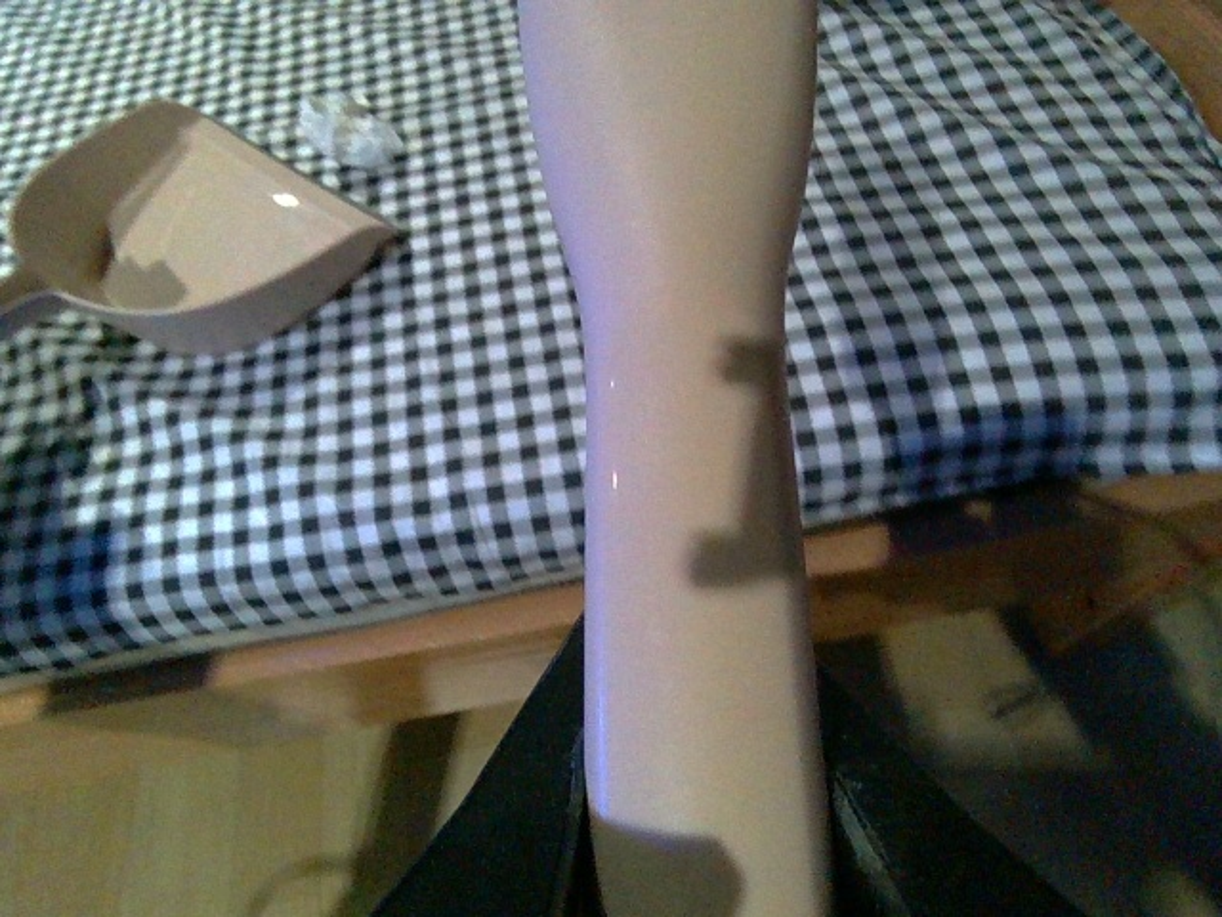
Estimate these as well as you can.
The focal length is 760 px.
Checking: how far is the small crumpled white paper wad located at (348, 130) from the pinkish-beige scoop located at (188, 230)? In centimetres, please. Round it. 13 centimetres
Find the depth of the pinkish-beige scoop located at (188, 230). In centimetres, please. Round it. 53 centimetres
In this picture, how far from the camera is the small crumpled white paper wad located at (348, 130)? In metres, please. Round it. 0.52 metres
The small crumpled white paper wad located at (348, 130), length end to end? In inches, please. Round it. 3 inches
